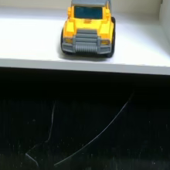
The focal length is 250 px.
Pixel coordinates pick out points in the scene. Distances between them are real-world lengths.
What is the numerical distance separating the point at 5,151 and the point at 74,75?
0.189 metres

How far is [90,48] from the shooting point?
279 millimetres

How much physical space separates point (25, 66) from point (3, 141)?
0.096 m

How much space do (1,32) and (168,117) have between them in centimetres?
26.8

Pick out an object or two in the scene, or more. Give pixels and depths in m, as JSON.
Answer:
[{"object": "yellow truck", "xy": [88, 21], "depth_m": 0.276}]

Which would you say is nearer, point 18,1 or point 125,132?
point 125,132

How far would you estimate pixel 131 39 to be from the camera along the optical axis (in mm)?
352

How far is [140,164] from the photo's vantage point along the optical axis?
0.280 m

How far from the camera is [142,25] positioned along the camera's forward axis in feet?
1.294

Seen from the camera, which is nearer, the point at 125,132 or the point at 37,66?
the point at 37,66

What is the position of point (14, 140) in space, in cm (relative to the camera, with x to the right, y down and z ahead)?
(-8.6, 6.9, 31.3)

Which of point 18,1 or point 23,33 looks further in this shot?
point 18,1

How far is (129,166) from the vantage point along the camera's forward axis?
0.277 meters

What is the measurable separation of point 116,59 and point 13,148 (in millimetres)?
163

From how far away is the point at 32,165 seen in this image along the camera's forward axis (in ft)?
0.920

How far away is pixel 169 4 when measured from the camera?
347mm

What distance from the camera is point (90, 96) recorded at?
1.288 feet

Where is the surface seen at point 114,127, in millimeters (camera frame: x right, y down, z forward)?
(40, 57, 332)
